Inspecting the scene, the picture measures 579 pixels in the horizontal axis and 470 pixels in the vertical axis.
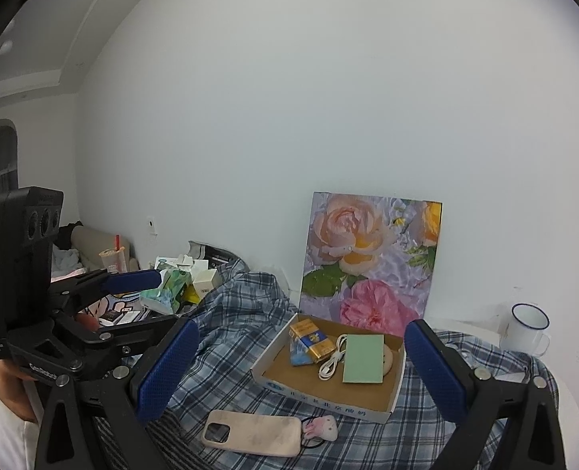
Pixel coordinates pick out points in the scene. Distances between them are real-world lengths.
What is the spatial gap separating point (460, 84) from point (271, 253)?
2.243ft

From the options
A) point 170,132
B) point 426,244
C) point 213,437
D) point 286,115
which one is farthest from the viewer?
point 170,132

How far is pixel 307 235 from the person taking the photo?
0.652 meters

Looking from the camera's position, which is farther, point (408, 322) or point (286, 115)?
point (286, 115)

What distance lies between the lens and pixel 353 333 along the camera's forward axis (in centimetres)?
45.6

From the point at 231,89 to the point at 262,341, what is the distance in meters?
0.718

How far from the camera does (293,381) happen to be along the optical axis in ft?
1.236

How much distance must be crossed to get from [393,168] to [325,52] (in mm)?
350

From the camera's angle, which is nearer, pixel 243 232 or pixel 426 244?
pixel 426 244

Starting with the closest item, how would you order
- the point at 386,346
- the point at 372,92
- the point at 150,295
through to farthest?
the point at 386,346 → the point at 372,92 → the point at 150,295

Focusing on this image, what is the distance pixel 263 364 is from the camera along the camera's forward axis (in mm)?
396

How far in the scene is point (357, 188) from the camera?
55.4 centimetres

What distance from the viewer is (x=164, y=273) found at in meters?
0.553

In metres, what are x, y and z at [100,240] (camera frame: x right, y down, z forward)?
(-1.329, 0.019, 1.349)

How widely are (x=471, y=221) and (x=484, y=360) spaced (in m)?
0.299

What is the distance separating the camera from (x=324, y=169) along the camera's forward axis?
1.913 ft

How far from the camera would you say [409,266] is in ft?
1.490

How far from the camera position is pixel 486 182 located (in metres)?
0.395

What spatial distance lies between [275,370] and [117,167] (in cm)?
145.1

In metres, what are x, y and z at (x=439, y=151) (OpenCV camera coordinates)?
(0.321, -0.187, 0.436)

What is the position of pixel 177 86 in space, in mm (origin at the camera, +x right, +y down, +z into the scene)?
(-455, -602, 781)

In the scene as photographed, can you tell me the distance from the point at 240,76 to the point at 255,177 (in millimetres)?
335

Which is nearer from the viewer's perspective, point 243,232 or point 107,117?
point 243,232
